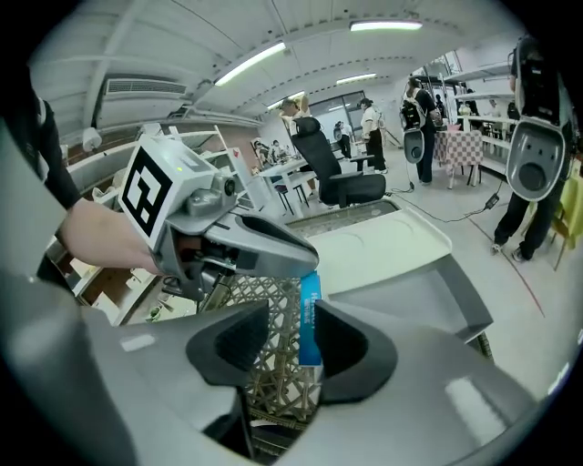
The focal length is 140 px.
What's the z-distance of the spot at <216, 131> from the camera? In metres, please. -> 1.952
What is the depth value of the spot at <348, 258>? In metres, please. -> 0.226
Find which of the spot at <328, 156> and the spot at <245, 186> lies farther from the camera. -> spot at <245, 186>
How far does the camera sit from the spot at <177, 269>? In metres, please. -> 0.099
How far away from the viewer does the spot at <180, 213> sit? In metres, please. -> 0.096
